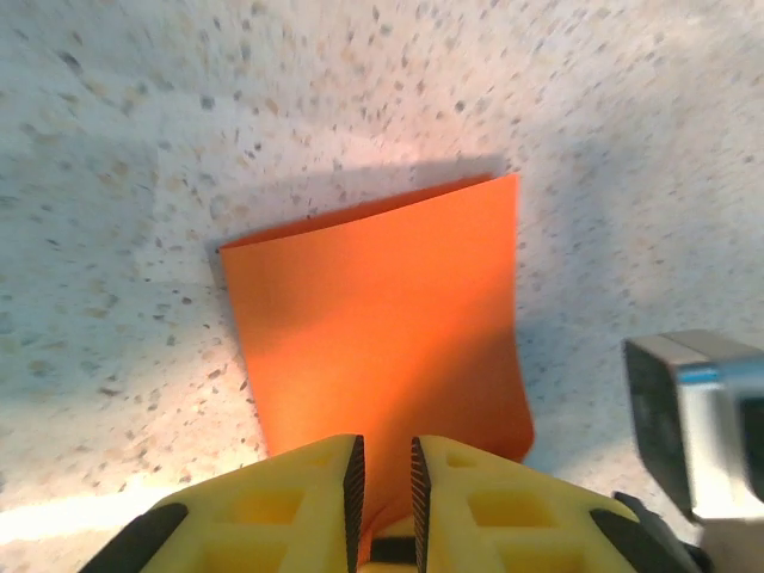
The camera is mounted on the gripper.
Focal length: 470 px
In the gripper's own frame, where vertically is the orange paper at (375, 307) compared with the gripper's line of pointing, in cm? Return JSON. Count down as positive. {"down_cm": -0.6}
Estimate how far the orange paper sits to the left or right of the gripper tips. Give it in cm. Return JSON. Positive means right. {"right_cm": -0.4}
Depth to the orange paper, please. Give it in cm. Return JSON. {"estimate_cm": 13.4}
